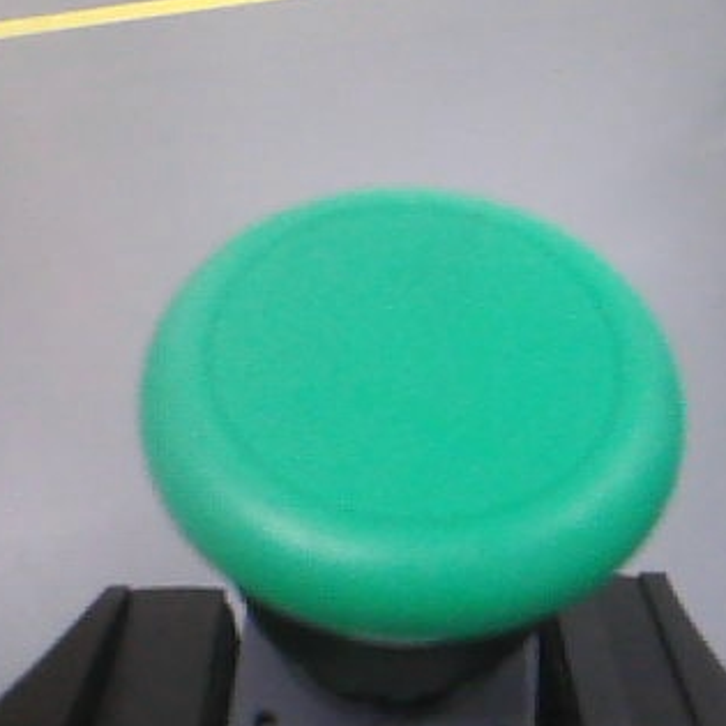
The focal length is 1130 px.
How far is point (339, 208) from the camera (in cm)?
9.8
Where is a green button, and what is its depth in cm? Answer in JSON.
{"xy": [413, 402], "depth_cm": 7.8}
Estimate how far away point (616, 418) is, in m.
0.078
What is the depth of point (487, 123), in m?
1.860
